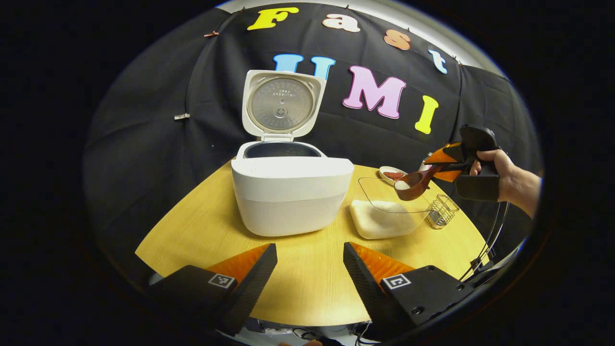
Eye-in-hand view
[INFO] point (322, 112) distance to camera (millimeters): 736
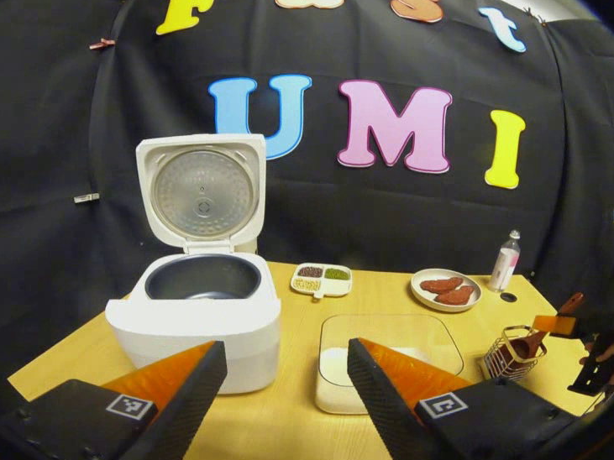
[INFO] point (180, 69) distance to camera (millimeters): 677
